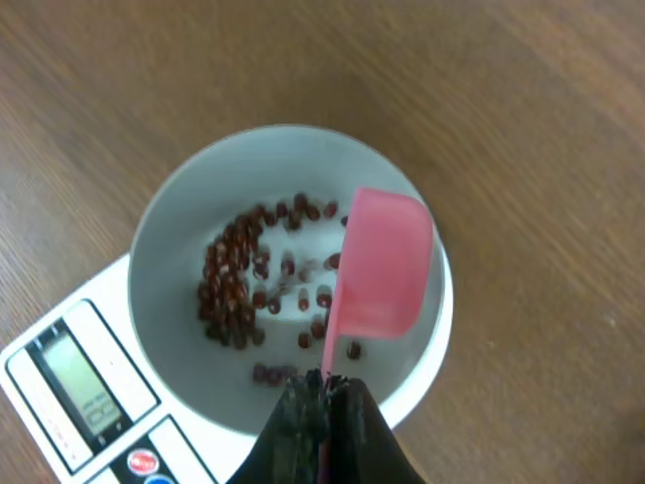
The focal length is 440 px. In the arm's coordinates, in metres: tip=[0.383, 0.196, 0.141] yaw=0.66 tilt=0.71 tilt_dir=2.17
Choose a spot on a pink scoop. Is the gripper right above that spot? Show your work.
Pink scoop: pixel (384, 264)
Where the gripper would land: (321, 380)
Offset right in the picture ≈ 0.014 m
Offset up in the picture ≈ 0.034 m
Picture right, in the arm's axes = (cos(yaw), sin(yaw)) = (cos(0.66), sin(0.66)) = (0.790, 0.613)
Picture up, in the arm's axes = (-sin(yaw), cos(yaw)) = (-0.613, 0.790)
Move = offset right × picture right + offset up × picture up = 0.014 × (0.790, 0.613) + 0.034 × (-0.613, 0.790) = (-0.010, 0.035) m
New position = tip + move = (0.383, 0.196) + (-0.010, 0.035) = (0.373, 0.231) m
Distance to move = √((-0.010)² + 0.035²) = 0.036 m
Lined up (within 0.02 m)? 0.036 ≥ 0.02, so no
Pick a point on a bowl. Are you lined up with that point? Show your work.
Bowl: pixel (274, 162)
Where the gripper would land: (321, 380)
Offset right in the picture ≈ -0.024 m
Offset up in the picture ≈ 0.095 m
Picture right, in the arm's axes = (cos(yaw), sin(yaw)) = (cos(0.66), sin(0.66)) = (0.790, 0.613)
Picture up, in the arm's axes = (-sin(yaw), cos(yaw)) = (-0.613, 0.790)
Move = offset right × picture right + offset up × picture up = -0.024 × (0.790, 0.613) + 0.095 × (-0.613, 0.790) = (-0.077, 0.060) m
New position = tip + move = (0.383, 0.196) + (-0.077, 0.060) = (0.306, 0.256) m
Distance to move = √((-0.077)² + 0.060²) = 0.098 m
Lined up (within 0.02 m)? 0.098 ≥ 0.02, so no
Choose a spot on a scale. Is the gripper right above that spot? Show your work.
Scale: pixel (116, 432)
Where the gripper would land: (321, 380)
Offset right in the picture ≈ -0.100 m
Offset up in the picture ≈ -0.025 m
Picture right, in the arm's axes = (cos(yaw), sin(yaw)) = (cos(0.66), sin(0.66)) = (0.790, 0.613)
Picture up, in the arm's axes = (-sin(yaw), cos(yaw)) = (-0.613, 0.790)
Move = offset right × picture right + offset up × picture up = -0.100 × (0.790, 0.613) + (-0.025) × (-0.613, 0.790) = (-0.064, -0.081) m
New position = tip + move = (0.383, 0.196) + (-0.064, -0.081) = (0.319, 0.115) m
Distance to move = √((-0.064)² + (-0.081)²) = 0.103 m
Lined up (within 0.02 m)? 0.103 ≥ 0.02, so no
